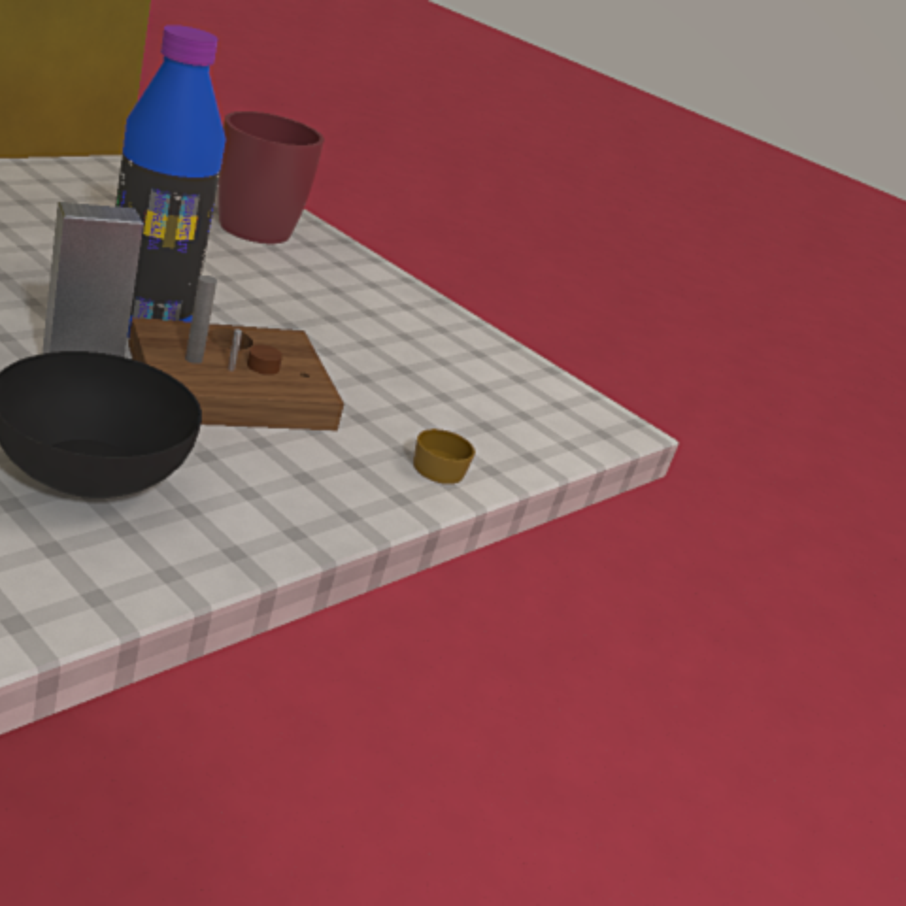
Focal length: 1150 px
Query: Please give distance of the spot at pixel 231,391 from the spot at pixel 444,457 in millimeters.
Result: About 127mm
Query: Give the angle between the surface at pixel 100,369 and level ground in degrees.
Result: About 82°
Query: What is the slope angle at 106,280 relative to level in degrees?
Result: About 90°
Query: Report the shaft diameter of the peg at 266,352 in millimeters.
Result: About 19mm
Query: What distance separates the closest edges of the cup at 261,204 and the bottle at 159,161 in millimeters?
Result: About 144mm
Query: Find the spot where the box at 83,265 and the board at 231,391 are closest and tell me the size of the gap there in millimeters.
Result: About 12mm
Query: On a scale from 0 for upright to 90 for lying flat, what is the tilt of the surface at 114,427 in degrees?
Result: About 52°
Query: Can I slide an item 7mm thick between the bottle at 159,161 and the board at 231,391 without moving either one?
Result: No
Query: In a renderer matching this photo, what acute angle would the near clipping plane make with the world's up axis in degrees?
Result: About 28°
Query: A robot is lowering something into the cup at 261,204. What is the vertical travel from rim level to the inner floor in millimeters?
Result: About 75mm
